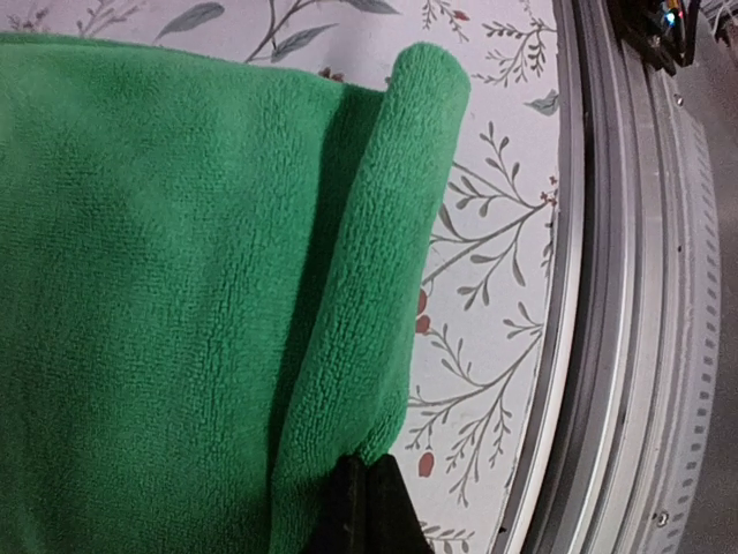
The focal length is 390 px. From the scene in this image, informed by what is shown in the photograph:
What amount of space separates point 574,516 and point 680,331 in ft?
0.382

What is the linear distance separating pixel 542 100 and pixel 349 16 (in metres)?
0.093

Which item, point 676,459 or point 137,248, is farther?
point 676,459

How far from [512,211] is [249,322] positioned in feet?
0.332

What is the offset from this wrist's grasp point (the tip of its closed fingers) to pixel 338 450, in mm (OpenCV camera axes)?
(-7, -9, -7)

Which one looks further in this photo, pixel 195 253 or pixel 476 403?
pixel 476 403

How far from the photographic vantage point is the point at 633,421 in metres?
0.148

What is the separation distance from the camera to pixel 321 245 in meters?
0.100

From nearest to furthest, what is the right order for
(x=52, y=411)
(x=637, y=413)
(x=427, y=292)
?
1. (x=52, y=411)
2. (x=427, y=292)
3. (x=637, y=413)

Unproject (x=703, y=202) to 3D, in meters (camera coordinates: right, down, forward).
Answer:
(0.235, -0.048, 0.200)

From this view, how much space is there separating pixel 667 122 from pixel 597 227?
119 mm

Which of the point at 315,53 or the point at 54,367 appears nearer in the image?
the point at 54,367

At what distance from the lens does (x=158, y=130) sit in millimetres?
87

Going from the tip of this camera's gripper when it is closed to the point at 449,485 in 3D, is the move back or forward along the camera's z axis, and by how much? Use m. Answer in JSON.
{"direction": "forward", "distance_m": 0.021}

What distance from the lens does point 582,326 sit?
16.7cm

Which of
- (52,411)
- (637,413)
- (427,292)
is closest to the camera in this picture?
(52,411)

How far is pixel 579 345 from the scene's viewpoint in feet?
0.541

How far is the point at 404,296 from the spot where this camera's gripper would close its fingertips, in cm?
4.7

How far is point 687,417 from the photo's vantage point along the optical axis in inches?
6.42

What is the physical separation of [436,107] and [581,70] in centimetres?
16.9

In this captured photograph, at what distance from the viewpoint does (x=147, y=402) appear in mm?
79

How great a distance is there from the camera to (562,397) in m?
0.159

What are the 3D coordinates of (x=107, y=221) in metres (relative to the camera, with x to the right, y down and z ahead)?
(-0.062, -0.012, 0.080)

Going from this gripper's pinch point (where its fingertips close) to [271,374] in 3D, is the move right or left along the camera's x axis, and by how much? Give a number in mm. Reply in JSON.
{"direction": "left", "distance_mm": 23}

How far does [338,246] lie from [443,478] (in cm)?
8.3

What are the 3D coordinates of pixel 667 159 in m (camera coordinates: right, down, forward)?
(0.188, -0.070, 0.188)

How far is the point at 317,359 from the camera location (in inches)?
3.52
